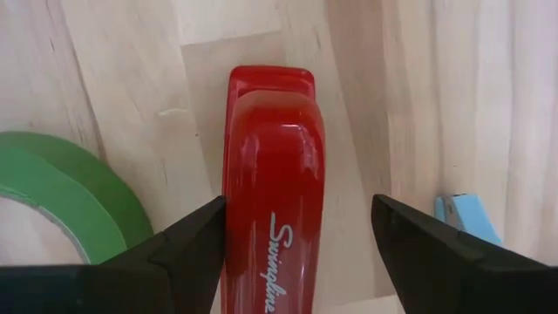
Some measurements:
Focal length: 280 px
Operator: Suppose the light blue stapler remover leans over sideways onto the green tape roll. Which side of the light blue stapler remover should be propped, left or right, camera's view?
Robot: left
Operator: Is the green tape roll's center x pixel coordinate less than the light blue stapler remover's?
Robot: yes
